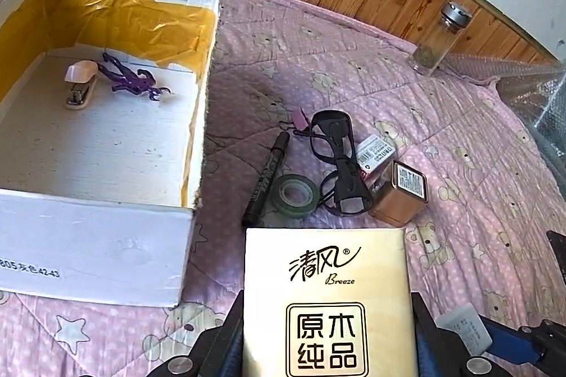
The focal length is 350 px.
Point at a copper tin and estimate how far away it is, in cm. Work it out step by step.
Location: (399, 194)
Endpoints: (380, 184), (422, 210)
Span in pixels = √((422 - 380)² + (210 - 184)²) = 49 px
True span ≈ 5.3 cm
Distance from the camera = focal length · true span / span in pixels = 350 · 5.3 / 49 = 37.9 cm
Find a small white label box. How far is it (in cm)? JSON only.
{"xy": [375, 154], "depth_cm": 42.1}
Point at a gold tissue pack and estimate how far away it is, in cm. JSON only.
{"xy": [327, 335], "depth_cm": 9.3}
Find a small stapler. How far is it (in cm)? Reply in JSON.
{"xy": [81, 85], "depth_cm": 27.5}
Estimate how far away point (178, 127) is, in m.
0.328
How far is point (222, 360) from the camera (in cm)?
7.9
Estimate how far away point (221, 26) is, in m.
0.493
